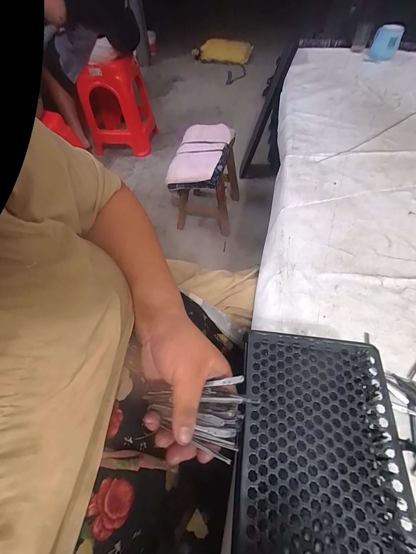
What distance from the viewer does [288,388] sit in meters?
0.253

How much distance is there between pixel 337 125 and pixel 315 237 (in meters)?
0.457

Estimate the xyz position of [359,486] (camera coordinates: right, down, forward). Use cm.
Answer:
(13.2, 18.3, 20.8)

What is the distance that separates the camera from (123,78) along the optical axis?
1178 millimetres

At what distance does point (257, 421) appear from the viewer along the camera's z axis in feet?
0.777

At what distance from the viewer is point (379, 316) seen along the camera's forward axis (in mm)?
370

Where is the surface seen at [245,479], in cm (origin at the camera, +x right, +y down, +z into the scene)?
(3.3, 18.2, 21.4)

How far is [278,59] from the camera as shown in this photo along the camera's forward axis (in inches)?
47.18

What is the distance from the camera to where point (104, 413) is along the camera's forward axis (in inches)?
8.65

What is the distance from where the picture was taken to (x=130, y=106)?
123.2cm

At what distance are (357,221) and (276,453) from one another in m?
0.445

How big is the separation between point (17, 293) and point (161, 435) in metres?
0.162

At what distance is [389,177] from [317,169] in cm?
15.9

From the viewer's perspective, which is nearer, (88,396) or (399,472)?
(88,396)

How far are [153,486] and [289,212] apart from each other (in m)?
0.492

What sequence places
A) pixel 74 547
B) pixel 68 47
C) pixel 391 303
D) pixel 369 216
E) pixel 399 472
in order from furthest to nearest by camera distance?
pixel 68 47 > pixel 369 216 > pixel 391 303 > pixel 399 472 > pixel 74 547

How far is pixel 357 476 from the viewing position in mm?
212

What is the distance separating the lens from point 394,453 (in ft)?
0.720

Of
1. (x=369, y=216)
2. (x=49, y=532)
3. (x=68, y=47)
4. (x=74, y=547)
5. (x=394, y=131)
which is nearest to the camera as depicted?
(x=49, y=532)

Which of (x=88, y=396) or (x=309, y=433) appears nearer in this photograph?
(x=88, y=396)

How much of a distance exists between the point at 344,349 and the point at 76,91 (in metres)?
1.637

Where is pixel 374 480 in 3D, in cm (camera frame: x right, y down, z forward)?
(14.7, 18.0, 21.0)

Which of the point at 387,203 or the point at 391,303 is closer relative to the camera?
the point at 391,303
